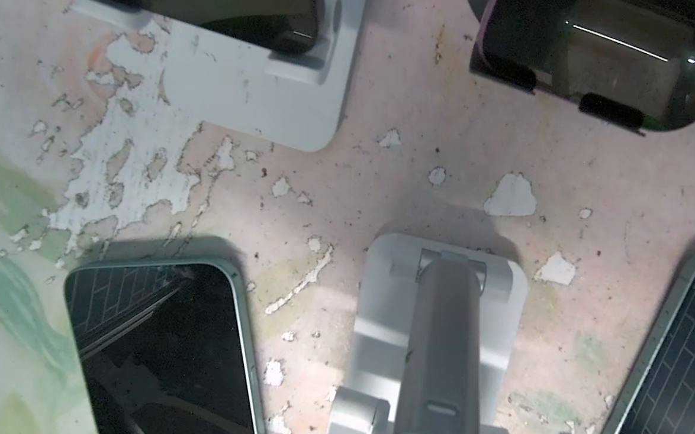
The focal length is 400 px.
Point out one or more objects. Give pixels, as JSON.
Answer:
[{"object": "white phone stand", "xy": [440, 349]}]

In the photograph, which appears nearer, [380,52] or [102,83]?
[380,52]

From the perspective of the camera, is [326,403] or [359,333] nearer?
[359,333]

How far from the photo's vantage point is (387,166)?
0.162 m

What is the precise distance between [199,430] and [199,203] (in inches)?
3.74

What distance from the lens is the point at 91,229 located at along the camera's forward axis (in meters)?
0.188

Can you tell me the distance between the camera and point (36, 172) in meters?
0.187

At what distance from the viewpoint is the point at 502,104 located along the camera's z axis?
0.495ft

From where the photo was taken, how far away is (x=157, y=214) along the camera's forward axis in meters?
0.183

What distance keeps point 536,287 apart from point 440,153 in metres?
0.067

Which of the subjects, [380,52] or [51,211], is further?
[51,211]

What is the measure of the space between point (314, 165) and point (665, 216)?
0.146 metres

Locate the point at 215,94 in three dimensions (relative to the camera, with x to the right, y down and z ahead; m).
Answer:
(-0.049, -0.044, 0.168)

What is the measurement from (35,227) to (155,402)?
0.086 metres

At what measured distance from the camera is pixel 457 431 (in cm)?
7.9

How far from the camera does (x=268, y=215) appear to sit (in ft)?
0.572

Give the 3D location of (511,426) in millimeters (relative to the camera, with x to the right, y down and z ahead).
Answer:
(76, 90, 172)

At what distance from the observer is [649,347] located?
15.2 cm
